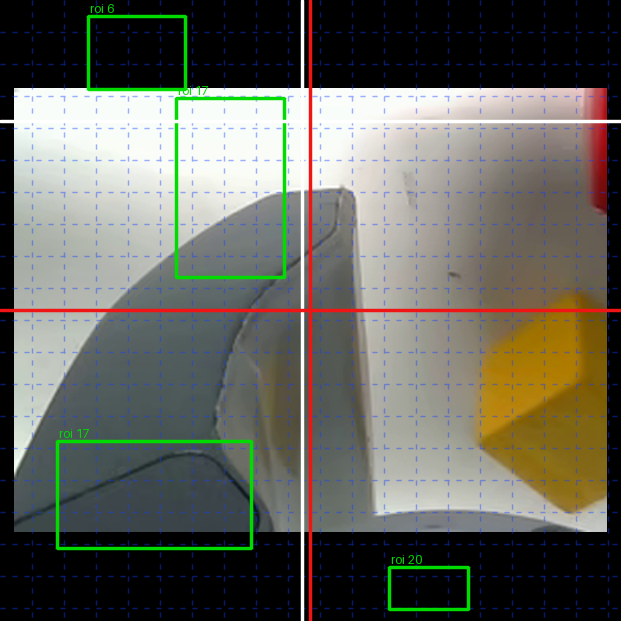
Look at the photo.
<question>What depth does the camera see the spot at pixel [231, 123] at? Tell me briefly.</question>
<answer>Maybe 22.9 centimetres.</answer>
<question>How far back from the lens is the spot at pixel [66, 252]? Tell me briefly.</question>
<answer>The camera is 27.5 centimetres from the spot at pixel [66, 252].</answer>
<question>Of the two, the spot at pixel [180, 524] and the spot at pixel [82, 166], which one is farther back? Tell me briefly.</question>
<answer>The spot at pixel [82, 166] is further.</answer>
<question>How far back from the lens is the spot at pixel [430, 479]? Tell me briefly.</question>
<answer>The depth is 30.3 centimetres.</answer>
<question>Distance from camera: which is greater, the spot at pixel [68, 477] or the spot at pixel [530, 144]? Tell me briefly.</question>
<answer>The farther one is the spot at pixel [530, 144].</answer>
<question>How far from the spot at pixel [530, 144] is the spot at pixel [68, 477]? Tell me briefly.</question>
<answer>I'd say 16.9 centimetres.</answer>
